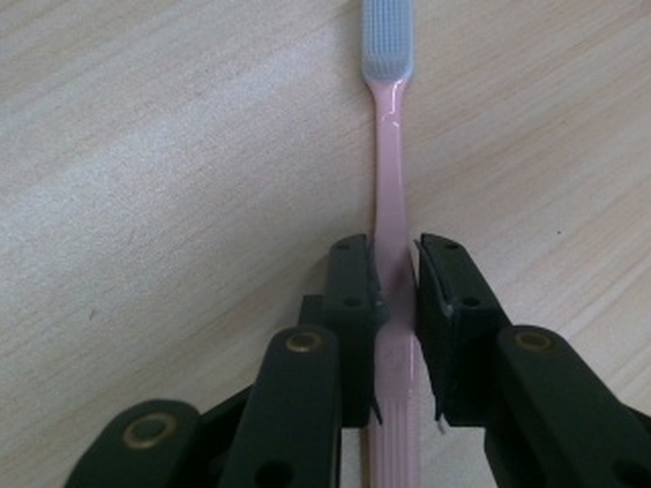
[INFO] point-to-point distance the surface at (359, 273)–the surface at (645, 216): 10.5 cm
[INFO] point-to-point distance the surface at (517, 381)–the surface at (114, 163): 9.0 cm
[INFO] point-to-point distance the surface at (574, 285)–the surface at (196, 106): 11.3 cm
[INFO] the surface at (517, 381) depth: 6.0 cm
